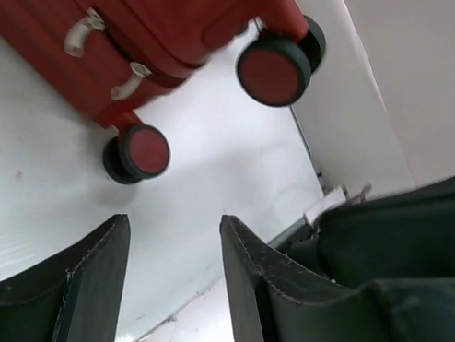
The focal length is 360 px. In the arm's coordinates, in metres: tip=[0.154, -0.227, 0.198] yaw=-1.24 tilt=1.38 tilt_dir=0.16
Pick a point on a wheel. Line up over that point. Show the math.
Wheel: at (273, 65)
Where the gripper would land: (19, 278)
Offset right in the image ≈ 0.084 m
Offset up in the image ≈ 0.132 m
Image right, in the arm's axes = (cos(yaw), sin(yaw)) = (cos(-1.24), sin(-1.24)) = (0.325, -0.946)
Image up, in the arm's axes = (-sin(yaw), cos(yaw)) = (0.946, 0.325)
Move = offset right × image right + offset up × image up = 0.084 × (0.325, -0.946) + 0.132 × (0.946, 0.325) = (0.152, -0.037) m
Target = tip + move = (0.154, -0.227) + (0.152, -0.037) = (0.306, -0.264) m
Length of the move = √(0.152² + (-0.037)²) = 0.156 m
Lined up already (within 0.02 m)? 0.156 ≥ 0.02, so no
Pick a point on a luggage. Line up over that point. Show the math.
Luggage: at (117, 29)
Where the gripper would land: (19, 278)
Offset right in the image ≈ -0.003 m
Offset up in the image ≈ 0.158 m
Image right, in the arm's axes = (cos(yaw), sin(yaw)) = (cos(-1.24), sin(-1.24)) = (0.325, -0.946)
Image up, in the arm's axes = (-sin(yaw), cos(yaw)) = (0.946, 0.325)
Move = offset right × image right + offset up × image up = -0.003 × (0.325, -0.946) + 0.158 × (0.946, 0.325) = (0.148, 0.054) m
Target = tip + move = (0.154, -0.227) + (0.148, 0.054) = (0.302, -0.173) m
Length of the move = √(0.148² + 0.054²) = 0.158 m
Lined up already (within 0.02 m)? 0.158 ≥ 0.02, so no
